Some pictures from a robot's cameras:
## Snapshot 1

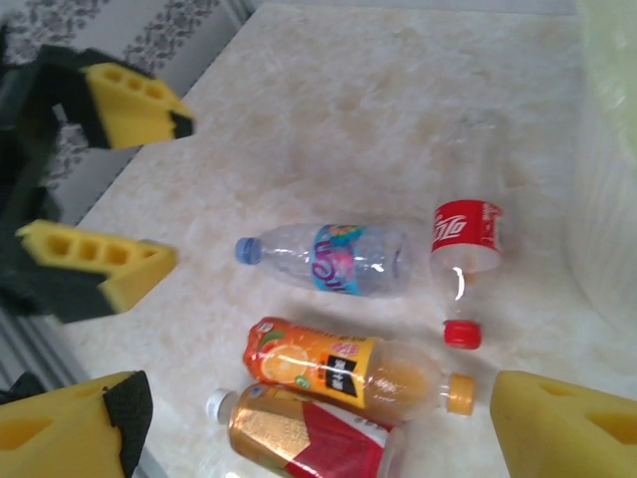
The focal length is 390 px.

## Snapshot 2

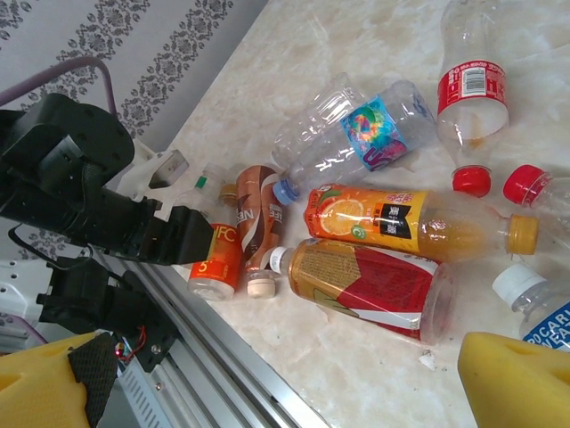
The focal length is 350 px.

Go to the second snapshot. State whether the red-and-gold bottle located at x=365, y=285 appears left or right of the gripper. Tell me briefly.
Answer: right
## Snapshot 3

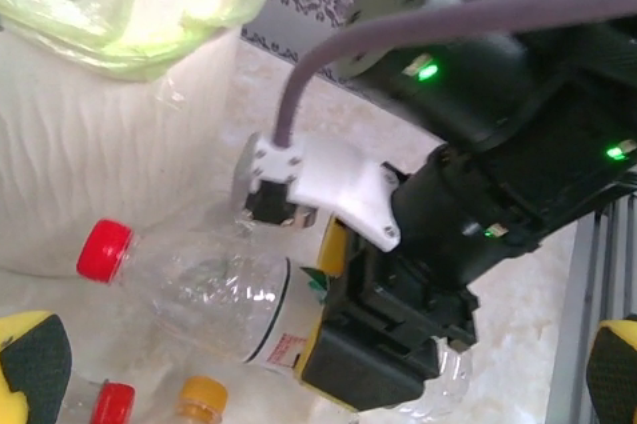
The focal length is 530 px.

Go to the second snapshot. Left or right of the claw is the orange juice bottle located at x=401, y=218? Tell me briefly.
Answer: The answer is right.
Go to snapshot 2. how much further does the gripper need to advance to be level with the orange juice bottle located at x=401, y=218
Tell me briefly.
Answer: I'd say 20.4 cm.
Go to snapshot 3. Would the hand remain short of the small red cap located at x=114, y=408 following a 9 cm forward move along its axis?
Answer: yes
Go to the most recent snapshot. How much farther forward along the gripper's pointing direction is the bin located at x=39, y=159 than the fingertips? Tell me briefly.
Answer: About 21.0 cm along the axis.
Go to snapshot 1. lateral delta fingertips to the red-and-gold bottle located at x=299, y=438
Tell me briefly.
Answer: Maybe 1.5 cm to the left.
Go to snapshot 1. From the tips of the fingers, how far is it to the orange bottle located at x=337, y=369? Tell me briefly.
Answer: 24.5 cm in a straight line.
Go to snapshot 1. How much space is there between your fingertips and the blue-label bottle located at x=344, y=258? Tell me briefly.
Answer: Roughly 27.2 cm.
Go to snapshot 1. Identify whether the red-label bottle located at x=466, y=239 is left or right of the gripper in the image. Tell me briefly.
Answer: Looks like right.
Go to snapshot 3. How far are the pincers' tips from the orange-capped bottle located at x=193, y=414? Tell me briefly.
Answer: The gap is 27.2 cm.
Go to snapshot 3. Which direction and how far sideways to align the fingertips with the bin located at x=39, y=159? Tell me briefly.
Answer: Estimate: 17.4 cm to the left.
